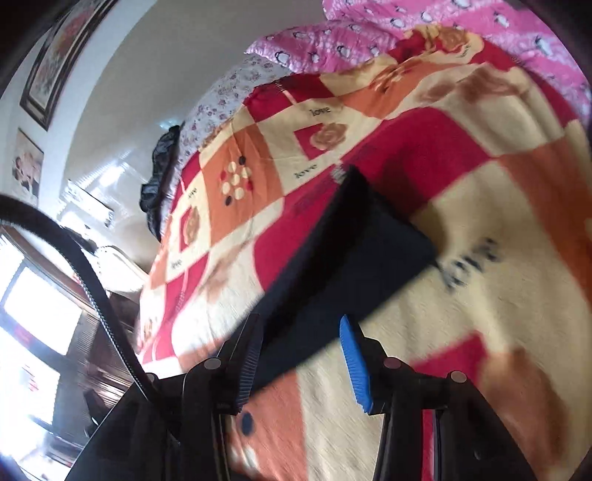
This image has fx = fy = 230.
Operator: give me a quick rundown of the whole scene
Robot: A black gripper is reaching over a bed covered in a red, orange and cream patchwork-print cover, with a folded dark cloth lying on it. Pink printed fabric is bunched at the far edge, and the view is tilted. Framed pictures hang on the wall at the left, above a bright window.
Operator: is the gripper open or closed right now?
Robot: It's open, with a gap between the fingers.
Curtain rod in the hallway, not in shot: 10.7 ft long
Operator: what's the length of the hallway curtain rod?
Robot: The hallway curtain rod is 10.7 ft long.
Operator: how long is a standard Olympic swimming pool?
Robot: 50 metres
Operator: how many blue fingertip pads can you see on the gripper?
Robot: One
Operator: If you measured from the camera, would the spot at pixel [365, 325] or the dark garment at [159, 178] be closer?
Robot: spot at pixel [365, 325]
